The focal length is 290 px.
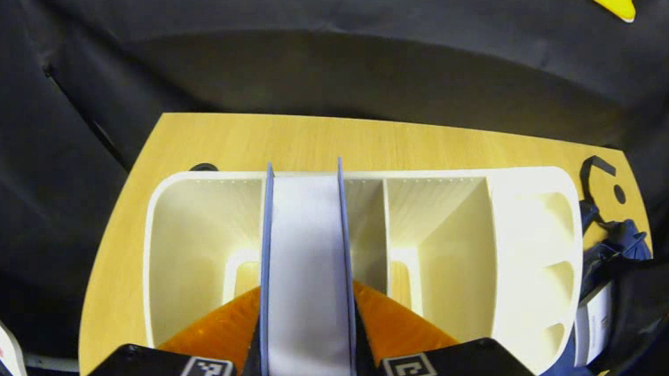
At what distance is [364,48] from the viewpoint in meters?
0.328

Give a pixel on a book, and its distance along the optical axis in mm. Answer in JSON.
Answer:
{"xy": [308, 306], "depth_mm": 108}

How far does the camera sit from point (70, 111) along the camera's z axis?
1.327 ft

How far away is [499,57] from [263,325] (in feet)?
1.414

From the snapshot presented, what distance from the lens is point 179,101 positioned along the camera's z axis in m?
0.458

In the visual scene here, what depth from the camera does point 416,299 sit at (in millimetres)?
324

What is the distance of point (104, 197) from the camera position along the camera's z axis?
613 mm

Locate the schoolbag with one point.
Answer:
[617, 262]

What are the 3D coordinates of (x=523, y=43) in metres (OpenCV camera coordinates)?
(0.275, -0.220, 0.279)

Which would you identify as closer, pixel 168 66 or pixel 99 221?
pixel 168 66

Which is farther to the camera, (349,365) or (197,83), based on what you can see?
(197,83)

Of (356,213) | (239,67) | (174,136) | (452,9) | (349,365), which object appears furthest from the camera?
(174,136)

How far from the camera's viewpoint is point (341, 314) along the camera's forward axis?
10.7 cm

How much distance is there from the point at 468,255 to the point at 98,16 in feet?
2.070

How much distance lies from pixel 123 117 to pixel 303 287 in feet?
2.121

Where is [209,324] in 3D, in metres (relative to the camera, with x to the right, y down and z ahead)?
(-0.049, 0.064, 0.094)

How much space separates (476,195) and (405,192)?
0.063 m

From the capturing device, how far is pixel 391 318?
10.5 centimetres

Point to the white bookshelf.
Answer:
[361,245]

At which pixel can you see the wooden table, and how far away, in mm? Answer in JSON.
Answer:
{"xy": [201, 146], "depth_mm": 433}

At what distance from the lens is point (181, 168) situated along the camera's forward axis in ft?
1.354
